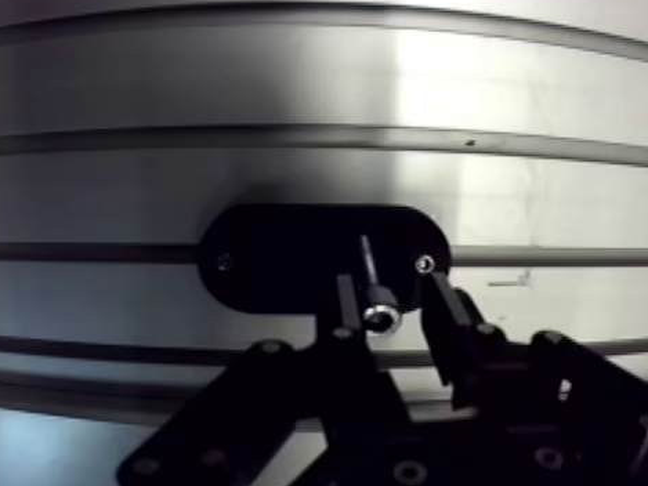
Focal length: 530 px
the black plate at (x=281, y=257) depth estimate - 21.0 cm
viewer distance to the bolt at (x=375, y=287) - 18.1 cm
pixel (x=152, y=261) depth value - 22.2 cm
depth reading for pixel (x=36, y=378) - 23.7 cm
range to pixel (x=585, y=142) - 21.8 cm
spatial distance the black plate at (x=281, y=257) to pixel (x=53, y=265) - 10.7 cm
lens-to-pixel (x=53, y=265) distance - 21.9 cm
